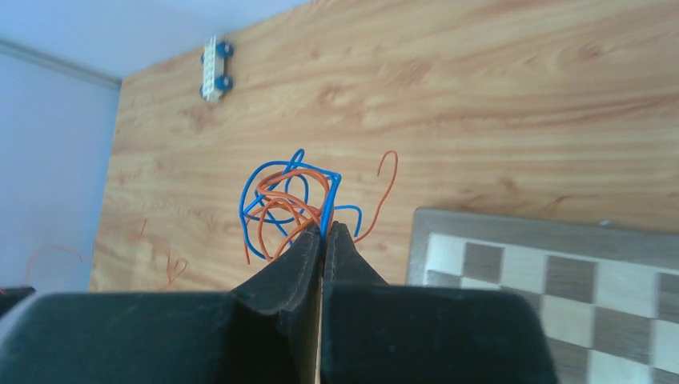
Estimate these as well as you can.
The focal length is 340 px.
Measured from the camera, pixel <580, 186> is 27.1 centimetres away.
Measured from the camera, pixel <290, 258> is 10.2 centimetres away.
Measured from the camera, pixel <162, 232> is 66.9 centimetres away.
